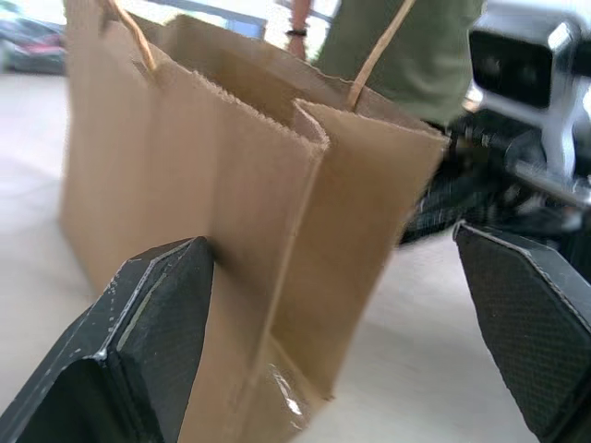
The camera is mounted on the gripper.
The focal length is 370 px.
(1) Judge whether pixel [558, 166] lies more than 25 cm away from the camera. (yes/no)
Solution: No
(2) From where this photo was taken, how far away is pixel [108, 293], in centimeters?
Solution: It's about 6 cm away.
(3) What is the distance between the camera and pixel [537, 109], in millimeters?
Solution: Around 163 mm.
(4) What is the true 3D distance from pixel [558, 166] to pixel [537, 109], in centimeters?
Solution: About 3 cm.
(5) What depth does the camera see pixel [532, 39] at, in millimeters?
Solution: 142 mm.
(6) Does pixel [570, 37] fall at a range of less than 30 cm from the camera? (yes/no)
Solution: Yes
